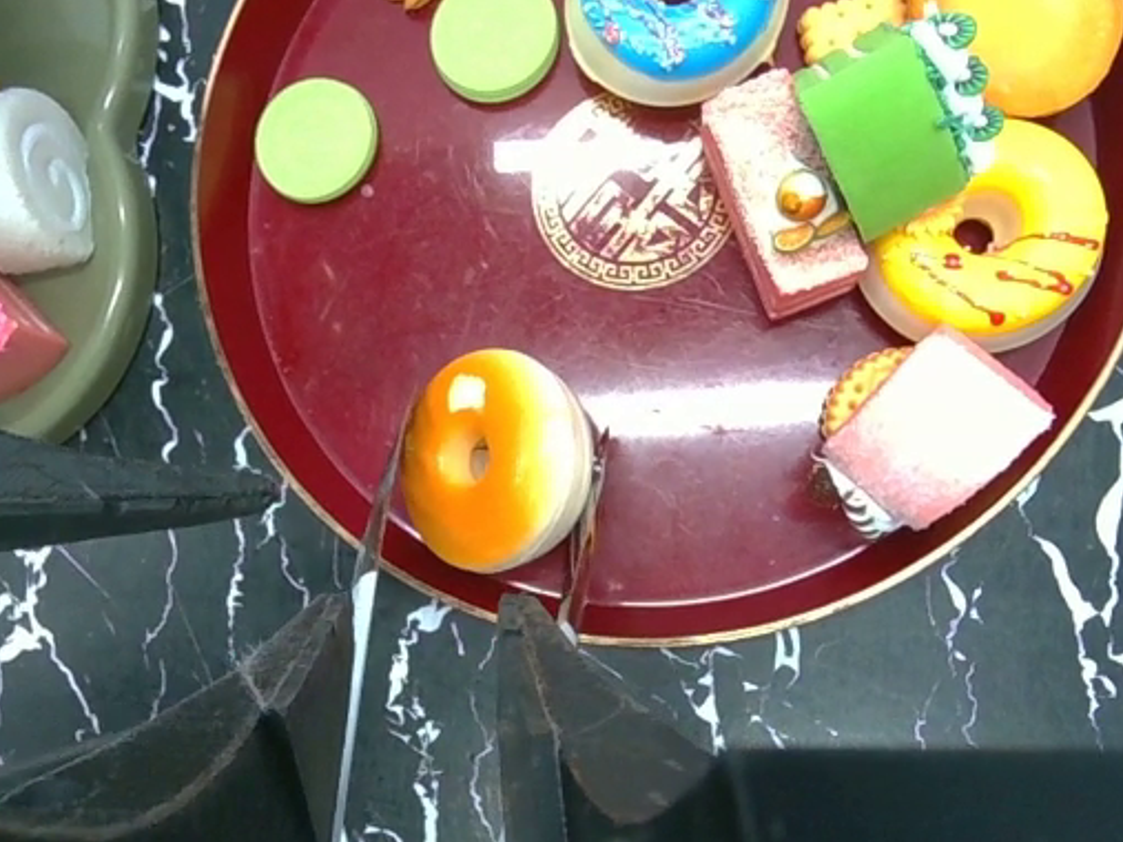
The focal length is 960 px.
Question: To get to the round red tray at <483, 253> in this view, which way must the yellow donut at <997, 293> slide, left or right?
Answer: left

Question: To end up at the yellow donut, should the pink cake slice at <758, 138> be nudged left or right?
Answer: right

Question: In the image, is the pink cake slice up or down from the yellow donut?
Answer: up

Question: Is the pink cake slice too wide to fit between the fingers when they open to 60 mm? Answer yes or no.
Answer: no

